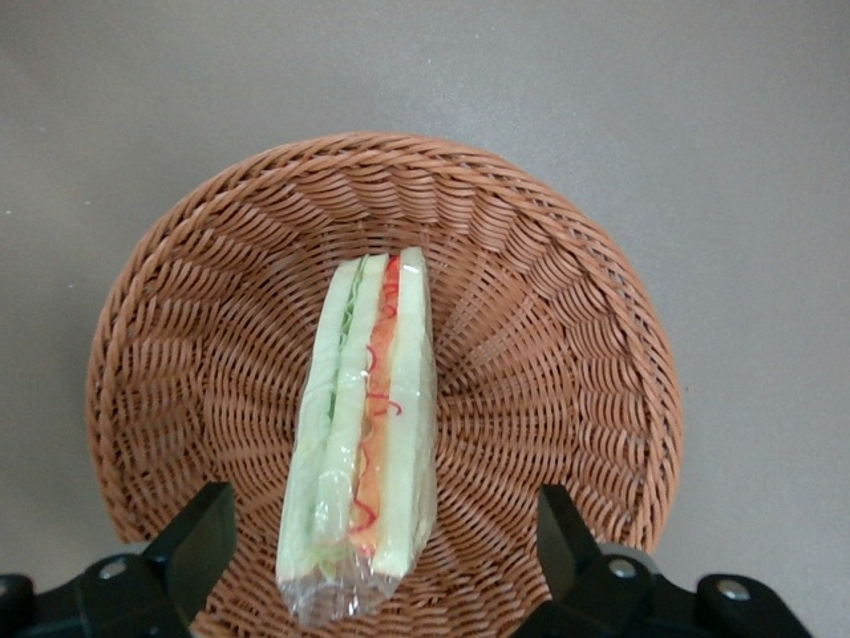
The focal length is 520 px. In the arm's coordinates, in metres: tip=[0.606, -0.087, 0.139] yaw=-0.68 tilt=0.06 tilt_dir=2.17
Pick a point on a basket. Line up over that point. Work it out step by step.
Basket: at (559, 391)
Where the gripper would land: (402, 447)
Gap right in the picture ≈ 0.079 m
Gap up in the picture ≈ -0.003 m
Picture right, in the arm's axes = (cos(yaw), sin(yaw)) = (cos(-0.68), sin(-0.68)) = (0.778, -0.629)
Picture up, in the arm's axes = (-sin(yaw), cos(yaw)) = (0.629, 0.778)
Move = gap right * picture right + gap up * picture up = 0.079 * (0.778, -0.629) + (-0.003) * (0.629, 0.778) = (0.060, -0.052) m
New position = tip + move = (0.606, -0.087) + (0.060, -0.052) = (0.666, -0.139) m
Distance to move = sqrt(0.060^2 + (-0.052)^2) = 0.079 m
Lined up before the move (within 0.02 m)? 0.079 >= 0.02, so no
